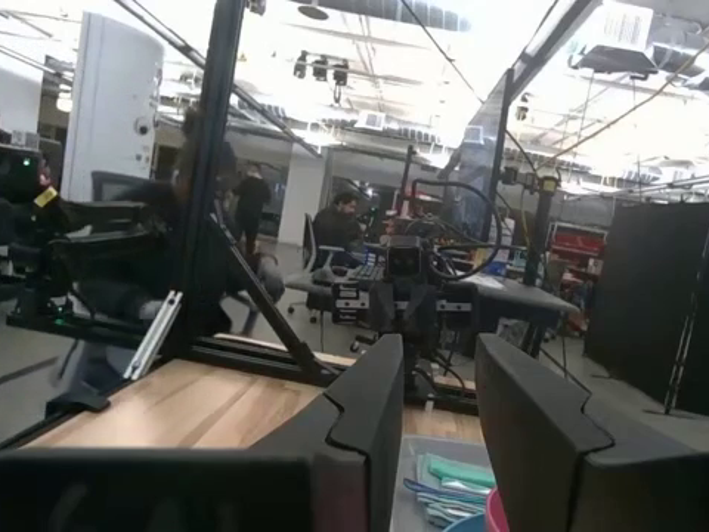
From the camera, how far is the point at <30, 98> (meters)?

4.077 meters, roughly.

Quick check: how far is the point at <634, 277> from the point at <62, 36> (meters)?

It's about 5.253 meters.

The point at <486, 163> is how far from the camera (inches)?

Roughly 49.5 inches from the viewpoint.

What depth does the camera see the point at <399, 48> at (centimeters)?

Roughly 458.2 centimeters.

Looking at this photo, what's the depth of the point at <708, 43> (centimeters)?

The depth is 354.0 centimeters.

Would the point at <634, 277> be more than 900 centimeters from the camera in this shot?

no

